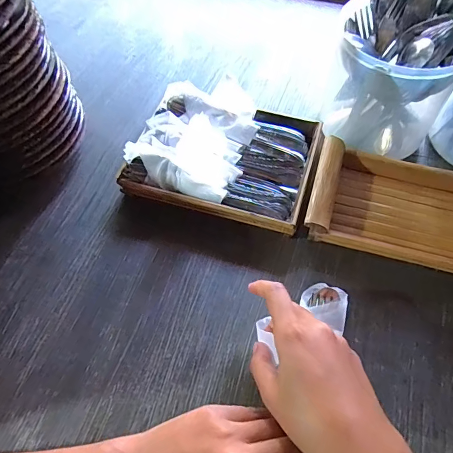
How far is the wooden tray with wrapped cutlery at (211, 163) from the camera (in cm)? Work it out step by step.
Edge pixels: (125, 144), (306, 190)
Real size ~ 21.8 cm
Size in pixels = sqrt((306 - 125)**2 + (190 - 144)**2) = 187 px
Focal length ~ 380 px
Depth = focal length * real size / size in pixels = 380 * 21.8 / 187 = 44.3 cm
